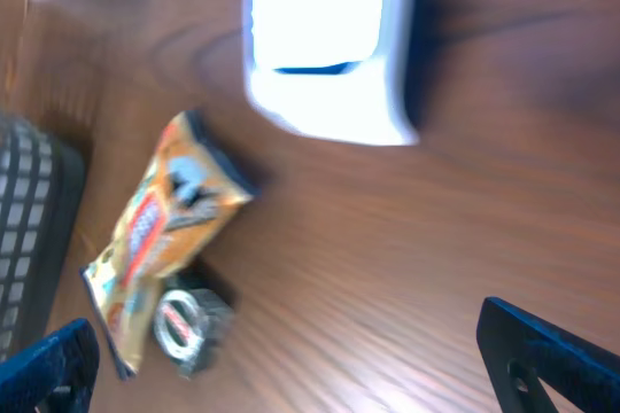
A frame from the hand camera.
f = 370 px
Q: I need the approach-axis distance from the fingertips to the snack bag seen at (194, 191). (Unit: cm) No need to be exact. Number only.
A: 19
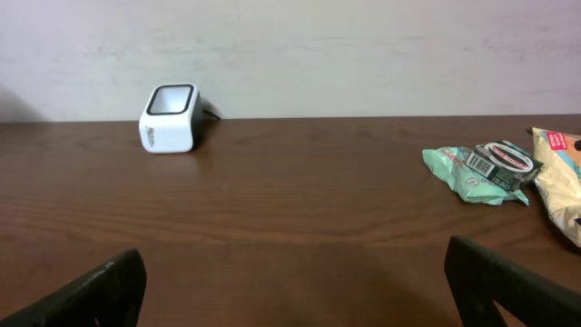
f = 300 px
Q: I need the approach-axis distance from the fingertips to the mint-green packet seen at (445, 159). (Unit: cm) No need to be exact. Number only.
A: 30
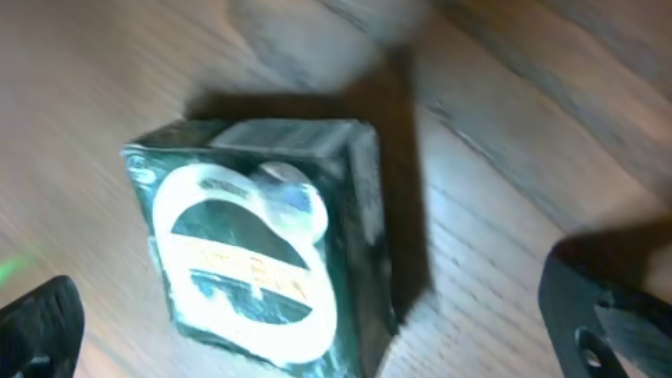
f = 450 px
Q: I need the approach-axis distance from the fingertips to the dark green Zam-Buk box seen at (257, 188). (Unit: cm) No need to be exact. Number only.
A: 1
